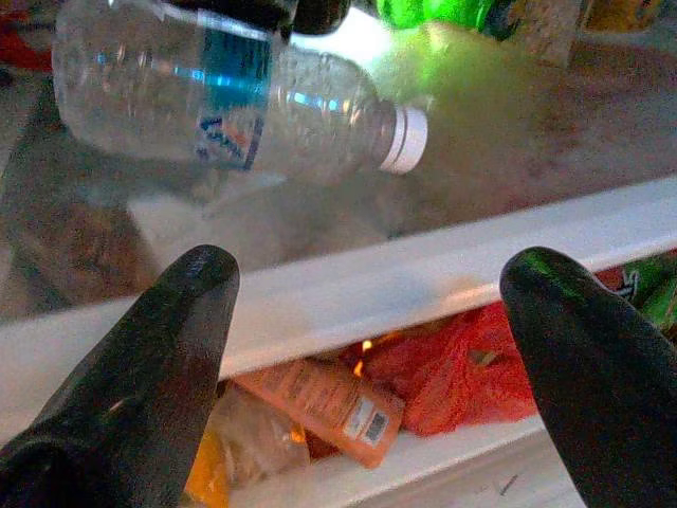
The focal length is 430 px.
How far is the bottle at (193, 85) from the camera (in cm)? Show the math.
Physical size ≈ 13.9 cm
Opposite edges: (53, 66), (425, 117)
Apparent size = √((425 - 53)² + (117 - 66)²) = 375 px
Distance = focal length × physical size / apparent size = 430 × 13.9 / 375 = 15.9 cm
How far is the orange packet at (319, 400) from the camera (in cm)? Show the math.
Physical size ≈ 4.8 cm
Opposite edges: (303, 426), (340, 367)
Apparent size = √((340 - 303)² + (426 - 367)²) = 70 px
Distance = focal length × physical size / apparent size = 430 × 4.8 / 70 = 29.5 cm
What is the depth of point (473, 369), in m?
0.311
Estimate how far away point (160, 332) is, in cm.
6.7
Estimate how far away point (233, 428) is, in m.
0.290
